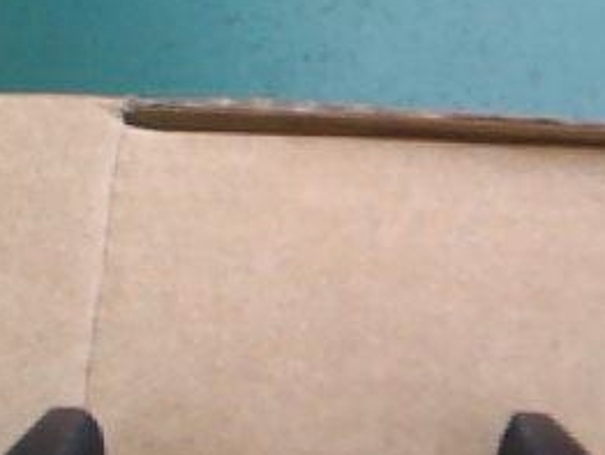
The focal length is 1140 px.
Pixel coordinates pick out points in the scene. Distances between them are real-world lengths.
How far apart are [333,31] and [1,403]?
0.21 meters

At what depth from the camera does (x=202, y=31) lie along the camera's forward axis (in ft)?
1.10

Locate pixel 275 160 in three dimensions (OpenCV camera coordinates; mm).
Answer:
(-3, -8, 143)

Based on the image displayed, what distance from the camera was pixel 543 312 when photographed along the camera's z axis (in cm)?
13.5

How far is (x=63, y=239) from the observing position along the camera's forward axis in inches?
5.69

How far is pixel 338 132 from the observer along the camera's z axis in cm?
14.2

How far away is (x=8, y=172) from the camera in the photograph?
0.15 m

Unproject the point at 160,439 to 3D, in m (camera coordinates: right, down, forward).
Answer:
(-0.017, 0.025, 0.137)

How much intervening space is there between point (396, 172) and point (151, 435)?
44mm

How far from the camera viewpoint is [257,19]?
33.3cm

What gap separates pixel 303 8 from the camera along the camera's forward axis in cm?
33.0

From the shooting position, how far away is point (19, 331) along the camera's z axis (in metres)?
0.14

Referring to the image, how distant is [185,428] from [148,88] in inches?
8.40

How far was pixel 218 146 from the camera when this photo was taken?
14.4cm

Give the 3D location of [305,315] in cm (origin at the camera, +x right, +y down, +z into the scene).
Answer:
(0.0, 1.1, 13.8)

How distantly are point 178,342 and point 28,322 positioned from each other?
0.065ft

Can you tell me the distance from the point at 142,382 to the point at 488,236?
0.04 m

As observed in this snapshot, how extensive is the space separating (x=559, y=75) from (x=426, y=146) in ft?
0.60
